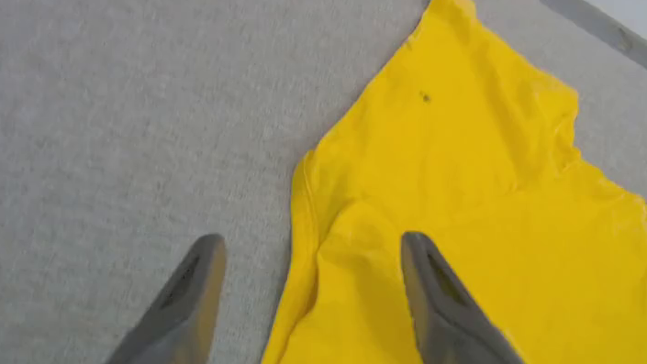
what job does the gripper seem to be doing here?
It looks like it's handling a piece of cloth, maybe to fold or spread it out.
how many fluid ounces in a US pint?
16 fluid ounces
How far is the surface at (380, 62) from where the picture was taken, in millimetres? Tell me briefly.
The depth is 266 millimetres.
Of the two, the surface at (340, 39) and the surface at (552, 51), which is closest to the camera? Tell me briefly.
The surface at (340, 39) sits closer.
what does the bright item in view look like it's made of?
soft fabric
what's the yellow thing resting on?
The yellow cloth is lying on a grey surface.
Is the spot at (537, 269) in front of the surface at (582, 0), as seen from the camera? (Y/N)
Y
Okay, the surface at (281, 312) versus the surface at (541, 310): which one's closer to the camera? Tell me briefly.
The surface at (281, 312), it seems.
